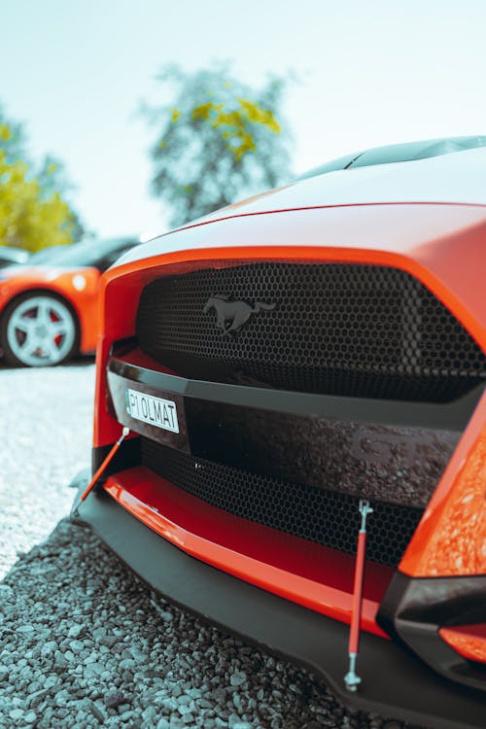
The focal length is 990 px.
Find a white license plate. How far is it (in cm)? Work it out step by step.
Position in the image: (152, 410)
Opposite edges: (126, 398), (178, 423)
Size in pixels = sqrt((178 - 126)^2 + (423 - 398)^2) = 58 px
True size ≈ 24.2 cm
Distance = focal length * true size / size in pixels = 990 * 24.2 / 58 = 413.1 cm
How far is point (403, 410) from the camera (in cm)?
333.6
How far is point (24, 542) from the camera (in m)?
5.153
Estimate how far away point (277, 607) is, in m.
3.578
